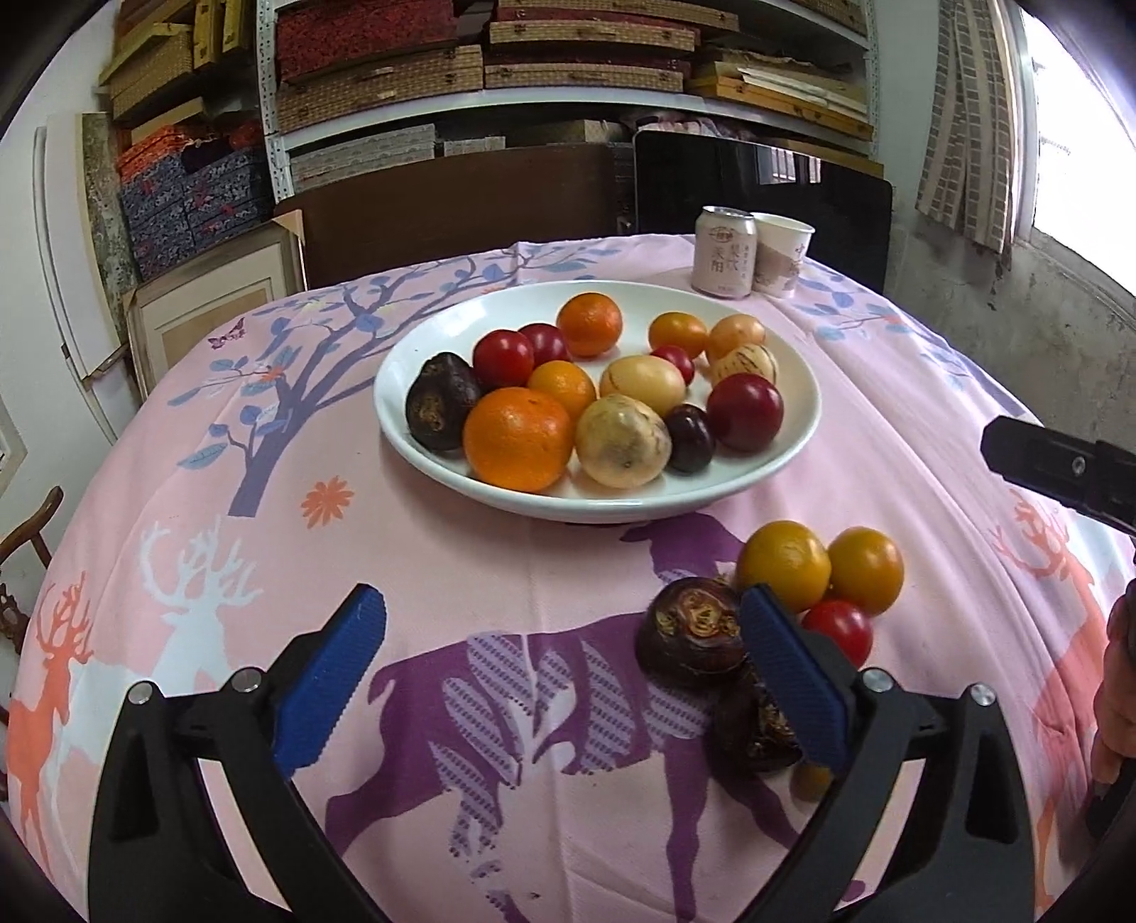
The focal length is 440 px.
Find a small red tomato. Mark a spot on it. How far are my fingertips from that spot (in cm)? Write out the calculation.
Where the fingertips would meet: at (560, 582), depth ~ 13.1 cm
Small red tomato: at (503, 353), depth ~ 20.5 cm
Ahead = object depth - fingertip depth = 20.5 - 13.1 = 7.4 cm
Right of the fingertips ~ -2.8 cm
Down from the fingertips ~ -9.0 cm
Straight-line distance = sqrt(ahead**2 + right**2 + down**2) = sqrt(7.4**2 + (-2.8)**2 + (-9.0)**2) = 12.0 cm
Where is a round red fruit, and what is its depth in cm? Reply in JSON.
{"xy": [743, 408], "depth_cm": 19.2}
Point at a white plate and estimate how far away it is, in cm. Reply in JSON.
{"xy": [471, 328], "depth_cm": 30.3}
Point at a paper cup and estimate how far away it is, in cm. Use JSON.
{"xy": [782, 238], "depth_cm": 36.0}
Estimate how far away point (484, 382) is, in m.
0.209
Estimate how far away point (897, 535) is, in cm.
17.4
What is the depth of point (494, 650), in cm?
15.0
